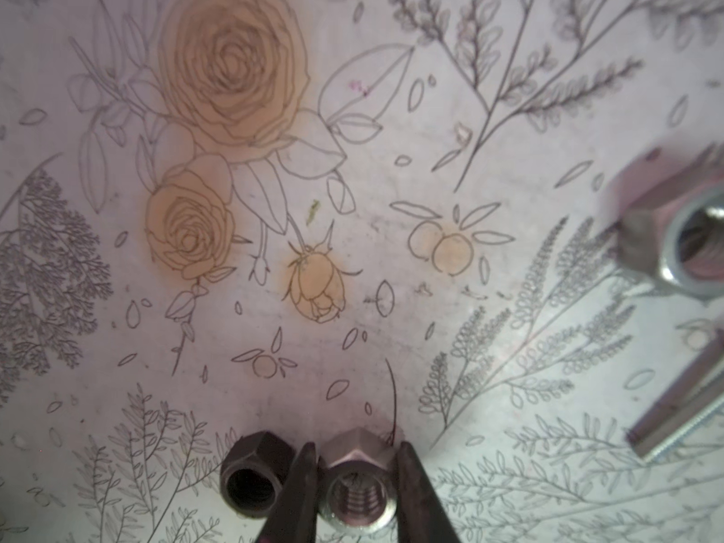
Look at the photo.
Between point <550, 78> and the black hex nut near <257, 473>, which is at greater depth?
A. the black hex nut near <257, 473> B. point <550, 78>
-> A. the black hex nut near <257, 473>
